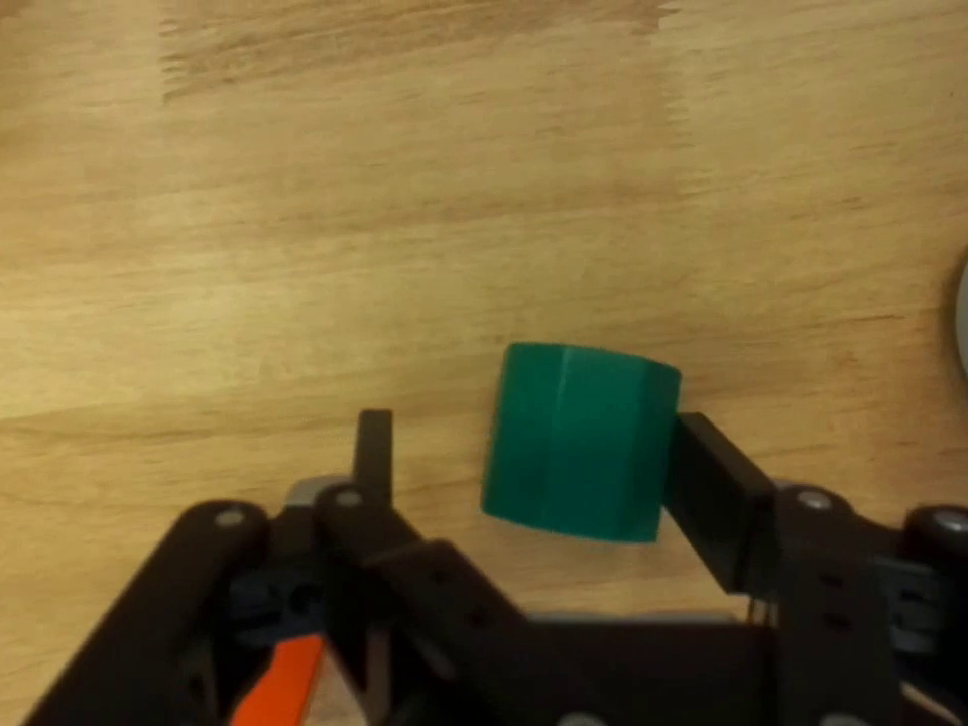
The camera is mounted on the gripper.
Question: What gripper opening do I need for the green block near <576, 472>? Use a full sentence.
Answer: The real-world width of the green block near <576, 472> is close to 3.7cm.

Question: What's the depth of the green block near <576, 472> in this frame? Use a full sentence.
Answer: From where the picture was taken, the green block near <576, 472> is about 15.4cm away.

